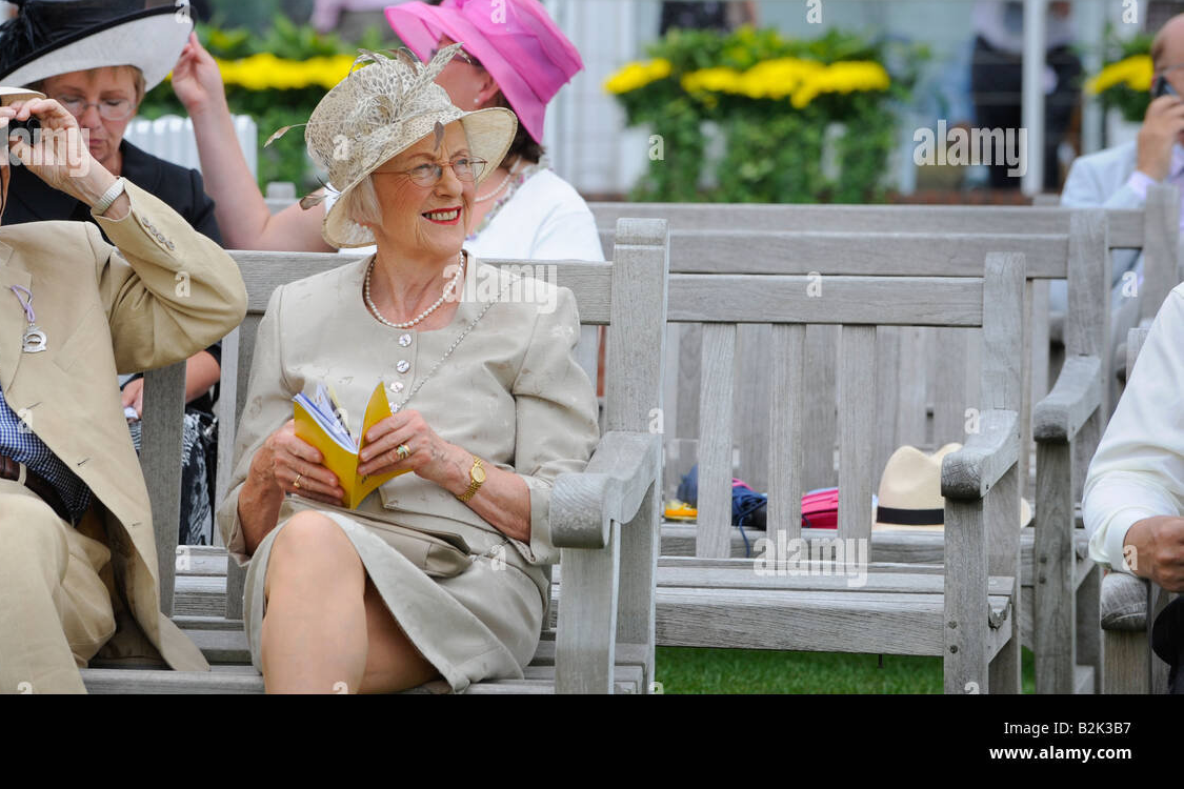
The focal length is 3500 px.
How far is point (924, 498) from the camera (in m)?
8.336
